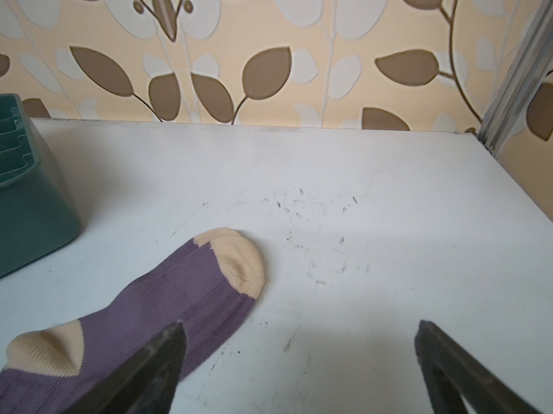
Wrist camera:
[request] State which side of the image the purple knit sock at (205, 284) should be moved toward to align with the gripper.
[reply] right
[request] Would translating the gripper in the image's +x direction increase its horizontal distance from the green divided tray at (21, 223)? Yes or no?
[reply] yes
